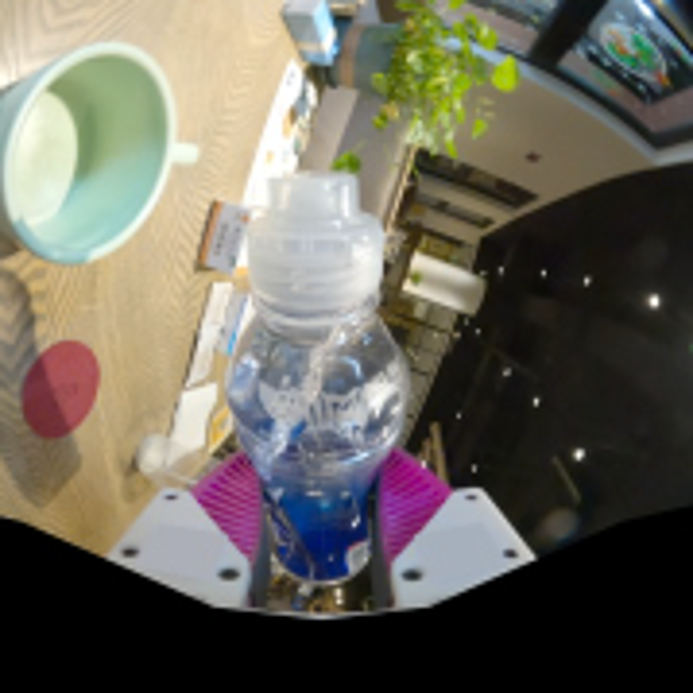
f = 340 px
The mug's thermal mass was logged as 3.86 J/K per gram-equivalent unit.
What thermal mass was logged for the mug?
The logged thermal mass was 3.86 J/K per gram-equivalent unit.
Can you tell how far pixel x=574, y=118 is from the camera, in centimeters? Answer in JSON.
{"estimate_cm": 130}
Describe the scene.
A gripper with pink ribbed fingers holds a clear bottle with blue at its lower end. A pale green mug and a round red disc are on a wooden surface to the left. A leafy plant is at the top, and a dark area with bright spots of light is on the right.
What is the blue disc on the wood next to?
The disc on the wood is red, not blue, and it is near the pale green mug.
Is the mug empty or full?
The mug looks empty.
